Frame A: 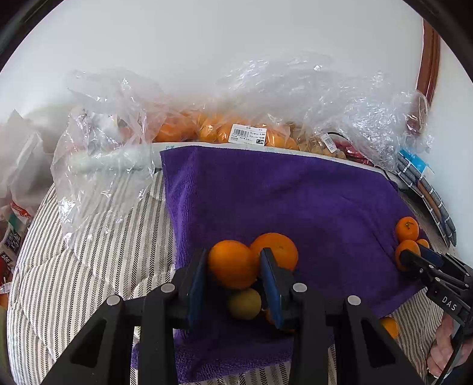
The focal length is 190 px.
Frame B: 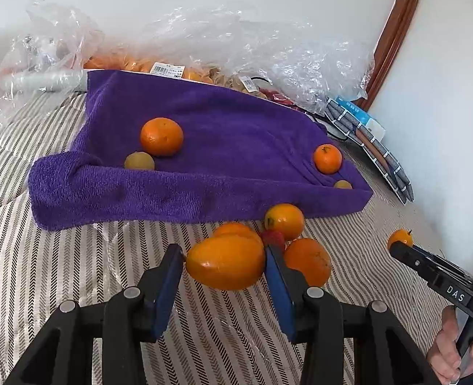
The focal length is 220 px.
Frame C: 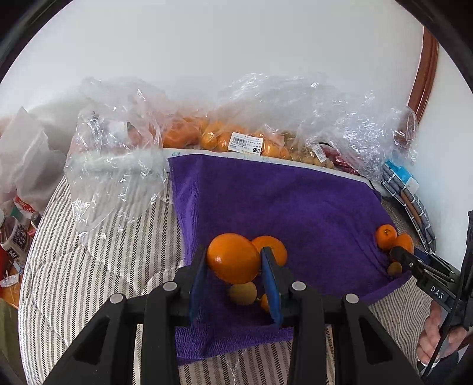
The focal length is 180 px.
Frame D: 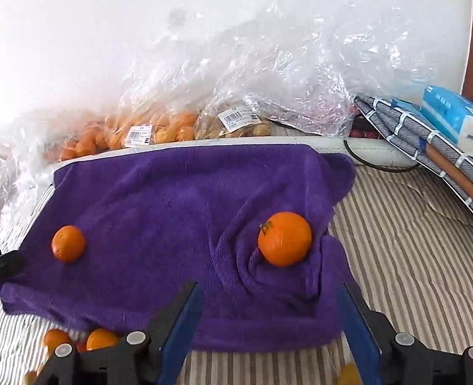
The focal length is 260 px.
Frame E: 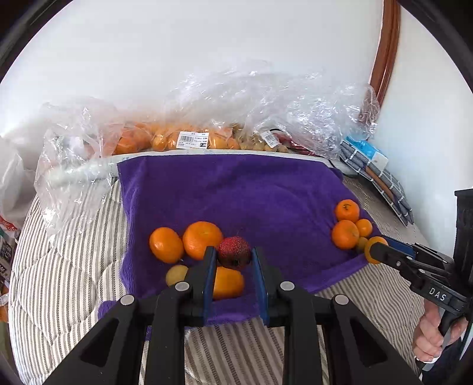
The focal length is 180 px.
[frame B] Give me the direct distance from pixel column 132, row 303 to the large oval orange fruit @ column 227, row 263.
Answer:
Approximately 0.048m.
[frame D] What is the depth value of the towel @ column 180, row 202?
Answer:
0.280m from the camera.
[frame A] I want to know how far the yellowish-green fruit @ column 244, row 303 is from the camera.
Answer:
Roughly 0.105m from the viewpoint.
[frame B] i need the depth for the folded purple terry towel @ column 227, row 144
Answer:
Looks like 0.259m.
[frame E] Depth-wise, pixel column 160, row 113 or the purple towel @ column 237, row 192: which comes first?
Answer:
It's the purple towel @ column 237, row 192.
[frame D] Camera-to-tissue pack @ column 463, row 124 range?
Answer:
Somewhere near 0.228m.
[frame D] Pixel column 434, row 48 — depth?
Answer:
About 0.337m from the camera.
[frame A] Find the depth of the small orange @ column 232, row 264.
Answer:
Somewhere near 0.110m.
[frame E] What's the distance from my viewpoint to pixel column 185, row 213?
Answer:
Depth: 0.214m.
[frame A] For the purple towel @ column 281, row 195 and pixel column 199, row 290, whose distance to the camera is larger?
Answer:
The purple towel @ column 281, row 195, I'd say.
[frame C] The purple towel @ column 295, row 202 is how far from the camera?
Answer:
Estimated at 0.252m.
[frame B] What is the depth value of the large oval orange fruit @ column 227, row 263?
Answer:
0.102m or so.
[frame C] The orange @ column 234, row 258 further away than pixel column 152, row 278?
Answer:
nope
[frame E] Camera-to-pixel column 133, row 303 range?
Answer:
Around 0.063m.
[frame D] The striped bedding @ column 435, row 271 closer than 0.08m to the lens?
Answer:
nope
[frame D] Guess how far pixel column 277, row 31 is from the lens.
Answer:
0.314m.
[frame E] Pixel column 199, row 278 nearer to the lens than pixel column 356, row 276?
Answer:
yep
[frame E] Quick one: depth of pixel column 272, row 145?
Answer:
I'd say 0.344m.
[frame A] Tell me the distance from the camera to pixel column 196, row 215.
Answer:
Looks like 0.143m.
